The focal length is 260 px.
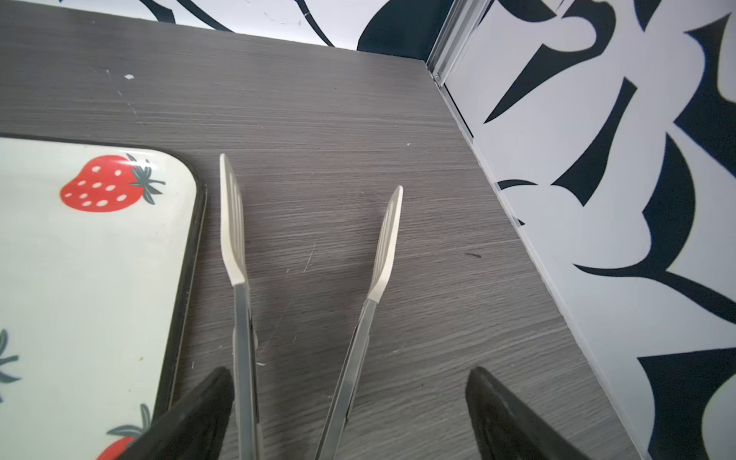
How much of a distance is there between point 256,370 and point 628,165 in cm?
36.5

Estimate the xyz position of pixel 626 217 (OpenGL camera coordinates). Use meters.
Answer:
(0.265, 0.013, -0.249)

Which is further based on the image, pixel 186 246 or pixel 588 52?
pixel 588 52

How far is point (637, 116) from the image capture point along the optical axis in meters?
0.236

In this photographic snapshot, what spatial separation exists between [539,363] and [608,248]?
0.466ft

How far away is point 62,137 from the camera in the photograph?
0.704 feet

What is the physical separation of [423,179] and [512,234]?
0.115 metres

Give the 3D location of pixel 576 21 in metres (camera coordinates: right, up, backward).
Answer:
(0.238, 0.210, -0.275)

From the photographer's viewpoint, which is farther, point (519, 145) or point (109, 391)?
point (519, 145)

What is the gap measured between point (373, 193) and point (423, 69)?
276mm

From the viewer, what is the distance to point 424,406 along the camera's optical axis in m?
0.185

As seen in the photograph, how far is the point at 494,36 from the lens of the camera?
1.221ft

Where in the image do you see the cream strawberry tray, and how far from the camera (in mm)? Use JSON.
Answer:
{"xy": [99, 259], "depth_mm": 175}

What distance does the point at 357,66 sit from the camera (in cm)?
37.8

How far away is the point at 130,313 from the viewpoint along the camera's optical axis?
165 millimetres

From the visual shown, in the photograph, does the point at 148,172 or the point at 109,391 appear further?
the point at 148,172

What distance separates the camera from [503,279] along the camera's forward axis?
0.257 meters

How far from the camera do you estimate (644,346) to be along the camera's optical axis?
9.69 inches
